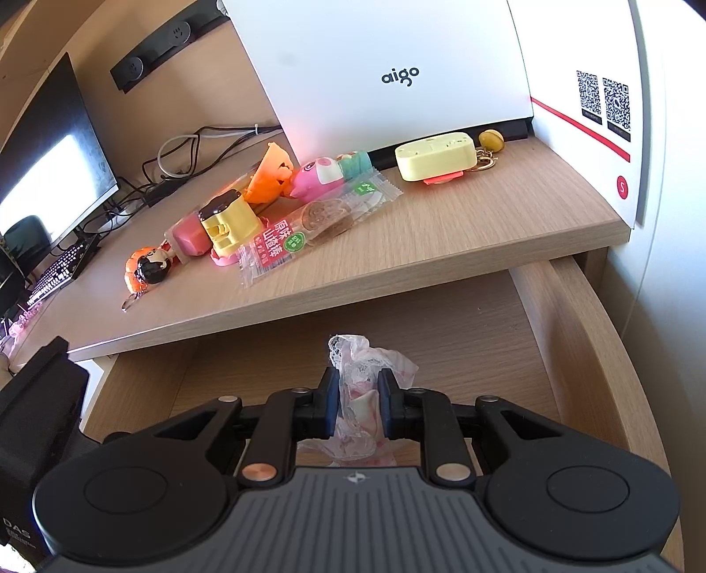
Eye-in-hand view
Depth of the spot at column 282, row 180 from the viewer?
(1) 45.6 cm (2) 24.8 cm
(2) 24.8 cm
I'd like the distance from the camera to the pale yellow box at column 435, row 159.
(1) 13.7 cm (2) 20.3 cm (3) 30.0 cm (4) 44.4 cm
(2) 20.3 cm
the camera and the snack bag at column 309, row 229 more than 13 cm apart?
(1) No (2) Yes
(2) Yes
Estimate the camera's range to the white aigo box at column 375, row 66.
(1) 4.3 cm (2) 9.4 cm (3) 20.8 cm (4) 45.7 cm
(3) 20.8 cm
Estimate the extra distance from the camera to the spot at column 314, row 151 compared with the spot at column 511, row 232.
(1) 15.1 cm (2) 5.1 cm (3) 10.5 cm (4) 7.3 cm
(3) 10.5 cm
